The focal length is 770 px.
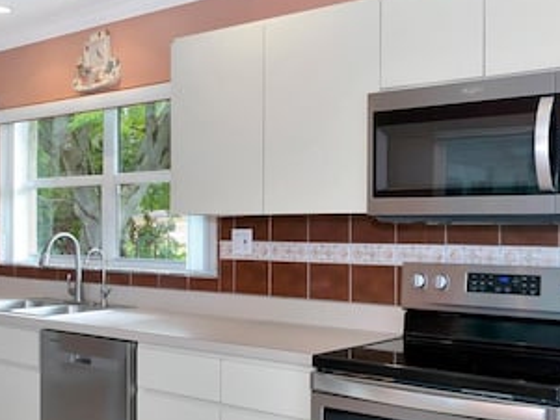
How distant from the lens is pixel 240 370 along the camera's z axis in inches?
103

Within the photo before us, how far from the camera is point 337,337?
9.11ft

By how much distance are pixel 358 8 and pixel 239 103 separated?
0.61 metres

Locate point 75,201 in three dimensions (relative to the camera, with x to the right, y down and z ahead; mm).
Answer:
(-1140, -48, 4256)

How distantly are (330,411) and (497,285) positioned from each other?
703 millimetres

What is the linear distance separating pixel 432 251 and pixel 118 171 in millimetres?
1878

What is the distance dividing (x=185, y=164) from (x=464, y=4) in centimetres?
131

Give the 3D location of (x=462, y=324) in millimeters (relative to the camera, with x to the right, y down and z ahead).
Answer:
(623, 390, 2636)

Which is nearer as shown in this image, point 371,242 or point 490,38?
point 490,38

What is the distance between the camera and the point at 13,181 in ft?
15.0

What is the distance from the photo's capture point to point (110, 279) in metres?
3.91

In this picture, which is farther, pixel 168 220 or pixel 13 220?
pixel 13 220

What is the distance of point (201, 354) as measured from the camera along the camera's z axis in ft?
8.95

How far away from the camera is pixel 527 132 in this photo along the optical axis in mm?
2200

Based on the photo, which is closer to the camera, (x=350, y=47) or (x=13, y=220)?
(x=350, y=47)

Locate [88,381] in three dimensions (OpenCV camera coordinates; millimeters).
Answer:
(-772, 692, 3099)

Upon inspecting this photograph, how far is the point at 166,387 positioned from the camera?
2.84 m

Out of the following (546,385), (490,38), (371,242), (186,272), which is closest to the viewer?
(546,385)

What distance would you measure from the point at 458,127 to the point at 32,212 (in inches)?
119

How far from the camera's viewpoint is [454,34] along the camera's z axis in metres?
2.38

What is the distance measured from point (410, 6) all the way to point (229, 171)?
95cm

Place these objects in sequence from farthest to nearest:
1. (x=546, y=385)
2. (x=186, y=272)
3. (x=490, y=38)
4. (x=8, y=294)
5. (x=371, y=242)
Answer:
(x=8, y=294)
(x=186, y=272)
(x=371, y=242)
(x=490, y=38)
(x=546, y=385)

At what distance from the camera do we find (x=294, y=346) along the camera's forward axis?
8.47 ft
